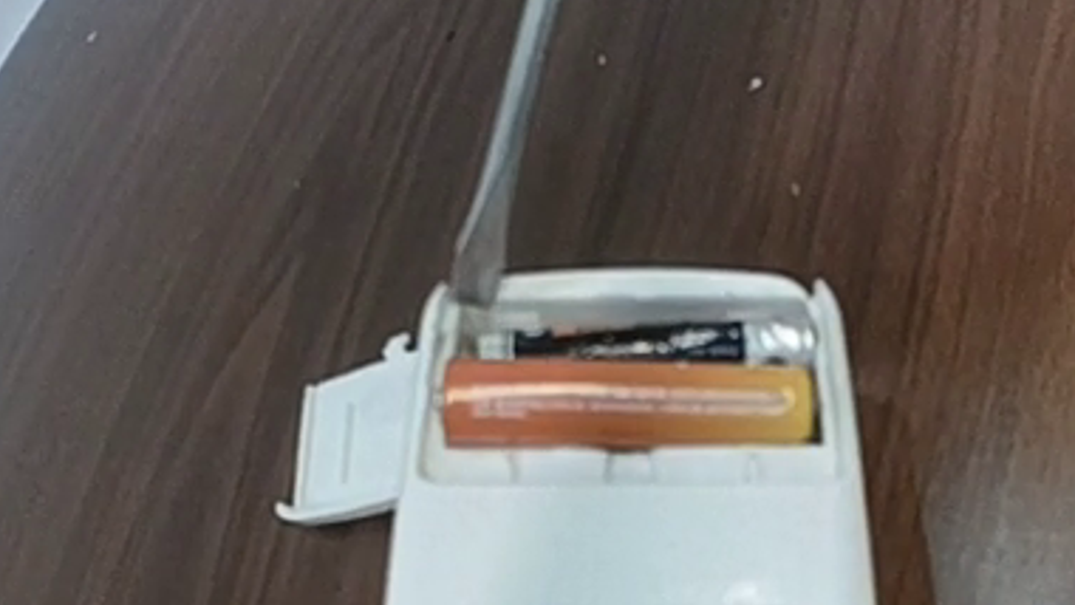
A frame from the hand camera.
gripper opening for the orange battery: 1.0 cm
the orange battery real-world length: 4.3 cm
camera range to the orange battery: 10.8 cm
